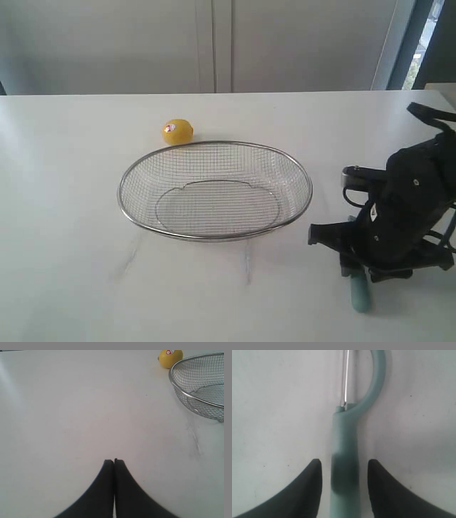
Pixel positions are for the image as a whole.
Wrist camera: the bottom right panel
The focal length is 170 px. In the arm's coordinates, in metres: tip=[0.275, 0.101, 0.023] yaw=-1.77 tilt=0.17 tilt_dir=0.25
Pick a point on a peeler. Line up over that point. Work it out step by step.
Peeler: at (345, 430)
Going straight down, the gripper lands at: (342, 472)
Offset right in the picture ≈ 0.001 m
Offset up in the picture ≈ 0.029 m
Picture right, in the arm's axes = (cos(yaw), sin(yaw)) = (cos(-1.77), sin(-1.77)) = (-0.198, -0.980)
Picture up, in the arm's axes = (-sin(yaw), cos(yaw)) = (0.980, -0.198)
Move = offset right · picture right + offset up · picture up = 0.001 · (-0.198, -0.980) + 0.029 · (0.980, -0.198) = (0.028, -0.007) m
Goal = tip + move = (0.275, 0.101) + (0.028, -0.007) = (0.303, 0.094) m
Length of the move = √(0.028² + (-0.007)²) = 0.029 m
Lined up already (within 0.02 m)? 0.029 ≥ 0.02, so no
